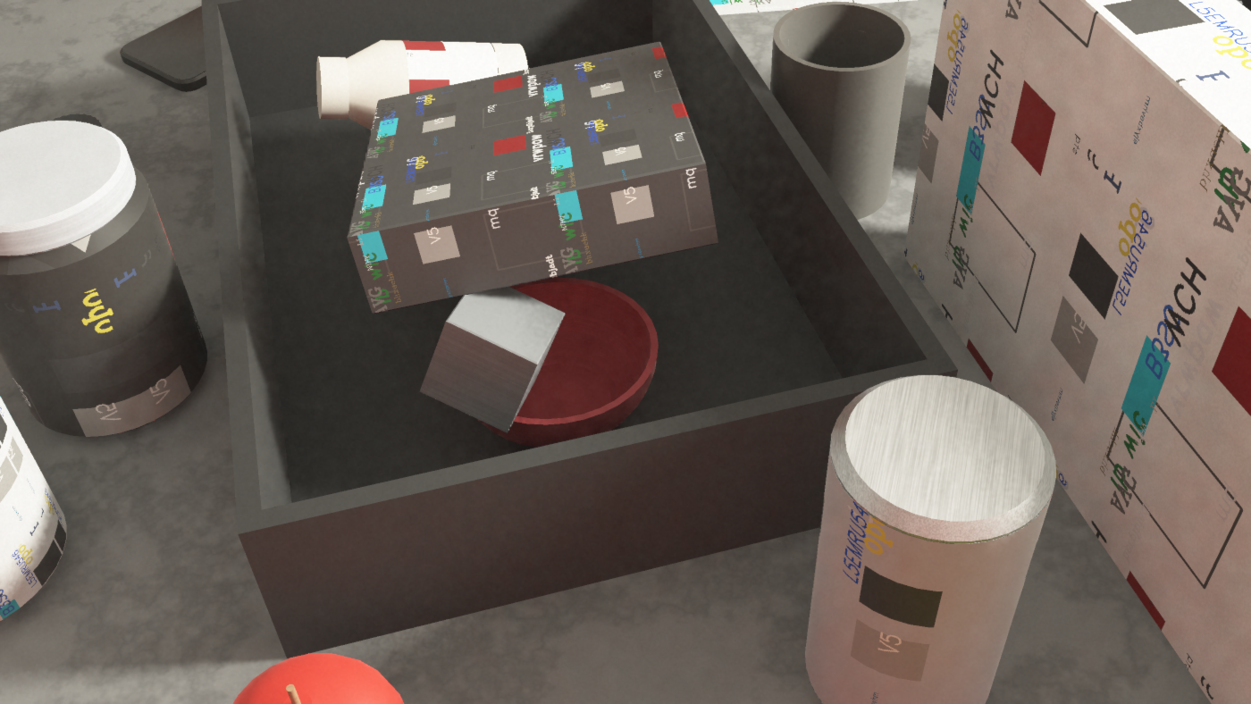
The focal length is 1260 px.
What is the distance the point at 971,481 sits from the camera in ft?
1.192

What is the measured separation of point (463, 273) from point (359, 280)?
0.156 metres

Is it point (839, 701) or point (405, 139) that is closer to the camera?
point (839, 701)

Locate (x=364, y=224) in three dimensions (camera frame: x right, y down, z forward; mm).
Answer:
(-98, -48, 473)

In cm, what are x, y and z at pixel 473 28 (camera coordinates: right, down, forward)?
(-8.8, -18.7, 73.0)

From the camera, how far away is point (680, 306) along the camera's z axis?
600 mm

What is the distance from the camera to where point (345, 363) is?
1.899 feet

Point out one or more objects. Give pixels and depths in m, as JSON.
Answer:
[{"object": "mug", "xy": [844, 98], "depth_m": 0.595}, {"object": "can", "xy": [924, 541], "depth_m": 0.356}]

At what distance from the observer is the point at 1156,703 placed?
445 millimetres

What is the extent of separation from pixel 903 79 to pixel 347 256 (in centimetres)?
28.8

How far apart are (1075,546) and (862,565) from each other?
15.9 cm

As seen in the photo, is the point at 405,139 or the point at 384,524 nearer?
the point at 384,524

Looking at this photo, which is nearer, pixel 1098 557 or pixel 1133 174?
pixel 1133 174

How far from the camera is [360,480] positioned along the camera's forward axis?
0.528m

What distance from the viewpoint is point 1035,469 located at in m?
0.366

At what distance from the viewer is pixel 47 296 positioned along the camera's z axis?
0.492 meters

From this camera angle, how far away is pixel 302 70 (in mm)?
718

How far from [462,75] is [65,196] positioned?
0.206m
